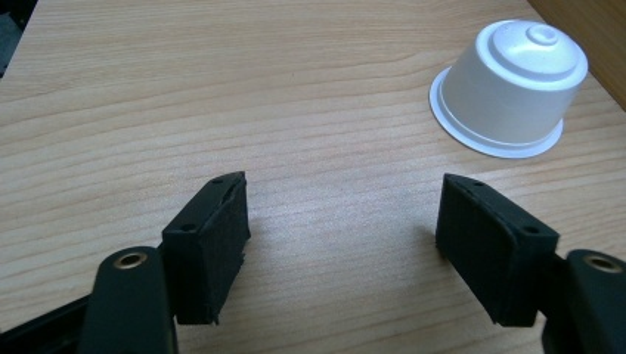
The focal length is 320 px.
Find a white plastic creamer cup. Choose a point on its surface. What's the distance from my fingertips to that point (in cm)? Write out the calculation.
Where the fingertips would meet: pixel (340, 198), depth ≈ 11.4 cm
White plastic creamer cup: pixel (502, 95), depth ≈ 11.2 cm
Forward = object depth - fingertip depth = 11.2 - 11.4 = -0.2 cm
Right of the fingertips ≈ 5.7 cm
Down from the fingertips ≈ -3.6 cm
Distance = sqrt(forward^2 + right^2 + down^2) = sqrt((-0.2)^2 + 5.7^2 + (-3.6)^2) = 6.7 cm
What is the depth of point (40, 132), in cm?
12.9
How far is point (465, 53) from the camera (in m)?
0.122
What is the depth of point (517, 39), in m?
0.109
